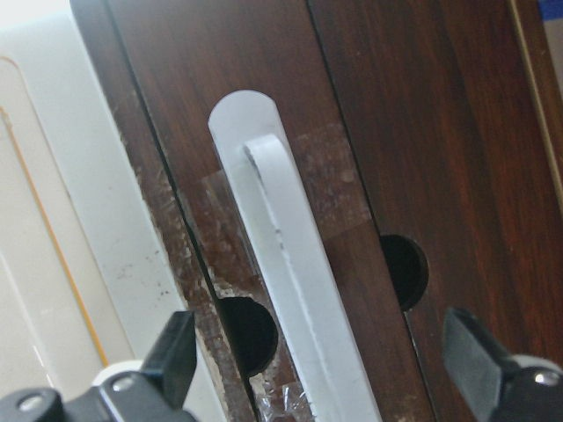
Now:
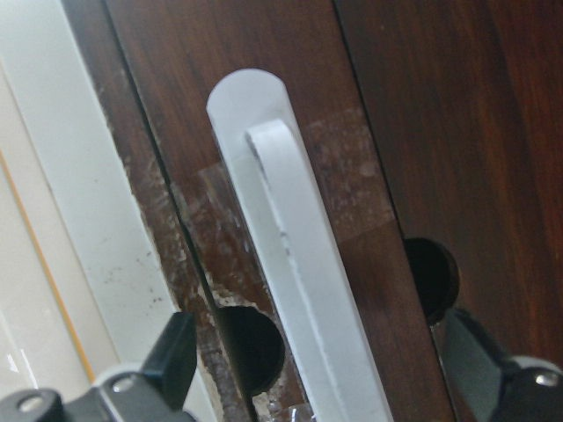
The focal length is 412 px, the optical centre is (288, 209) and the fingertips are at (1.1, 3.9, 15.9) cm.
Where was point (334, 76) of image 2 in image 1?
[318, 96]
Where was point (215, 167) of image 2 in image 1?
[216, 175]
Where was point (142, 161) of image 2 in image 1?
[151, 170]
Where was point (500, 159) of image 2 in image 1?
[460, 166]
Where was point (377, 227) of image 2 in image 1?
[357, 225]
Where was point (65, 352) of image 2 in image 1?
[83, 343]
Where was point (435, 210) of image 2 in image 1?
[406, 210]
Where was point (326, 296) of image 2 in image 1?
[314, 283]
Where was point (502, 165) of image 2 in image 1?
[463, 171]
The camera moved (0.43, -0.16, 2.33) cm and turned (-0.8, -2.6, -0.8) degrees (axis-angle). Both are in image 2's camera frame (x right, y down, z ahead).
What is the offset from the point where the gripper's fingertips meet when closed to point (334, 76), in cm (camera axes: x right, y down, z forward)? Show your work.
In image 1: (318, 96)
Lens distortion: small
Without the rotation = (318, 96) rotated by (0.8, 2.6, 0.8) degrees = (339, 90)
Parallax in y = 90 − 76 = 14 px
Pixels from centre = 90 − 209 = -119 px
Depth = (focal length × move down − pixels from centre × move ahead) ÷ parallax = (412 × (-0.16) − (-119) × 2.33) ÷ 14 = (-65.92 − (-277.27)) ÷ 14 = 211.35 ÷ 14 = 15.1 cm
Right of the camera = (x − centre x) × depth ÷ focal length = (334 − 288) × 15.1 ÷ 412 = 1.7 cm
Down from the camera = (y − centre y) × depth ÷ focal length = (76 − 209) × 15.1 ÷ 412 = -4.9 cm
From the fingertips = (right, down, depth) − fingertips = (1.7, -4.9, 15.1) − (1.1, 3.9, 15.9) = (0.6, -8.8, -0.8) cm
Between the fingers? no
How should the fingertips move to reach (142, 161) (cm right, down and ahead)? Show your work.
In image 1: (151, 170)
Lens distortion: small
Without the rotation = (151, 170) rotated by (0.8, 2.6, 0.8) degrees = (172, 163)
Parallax in x = 172 − 142 = 30 px
Pixels from centre = 172 − 288 = -116 px
Depth = (focal length × move right − pixels from centre × move ahead) ÷ parallax = (412 × 0.43 − (-116) × 2.33) ÷ 30 = (177.16 − (-270.28)) ÷ 30 = 447.44 ÷ 30 = 14.9 cm
Right of the camera = (x − centre x) × depth ÷ focal length = (142 − 288) × 14.9 ÷ 412 = -5.3 cm
Down from the camera = (y − centre y) × depth ÷ focal length = (161 − 209) × 14.9 ÷ 412 = -1.7 cm
From the fingertips = (right, down, depth) − fingertips = (-5.3, -1.7, 14.9) − (1.1, 3.9, 15.9) = (-6.4, -5.6, -1.0) cm
Between the fingers? no
